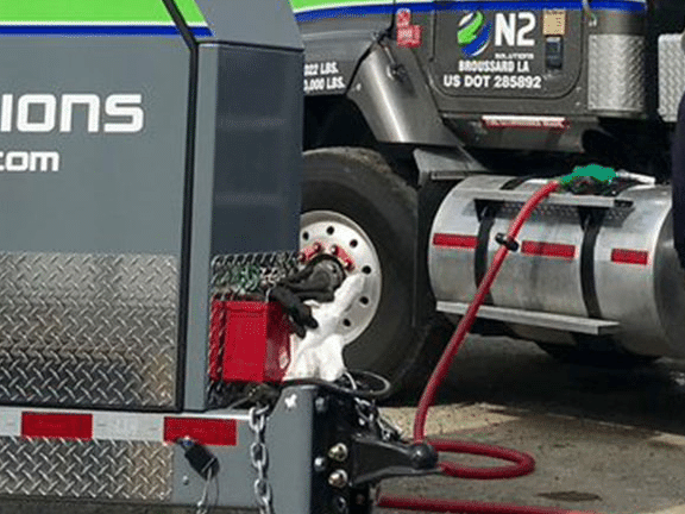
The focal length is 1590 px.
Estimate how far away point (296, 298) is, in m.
3.940
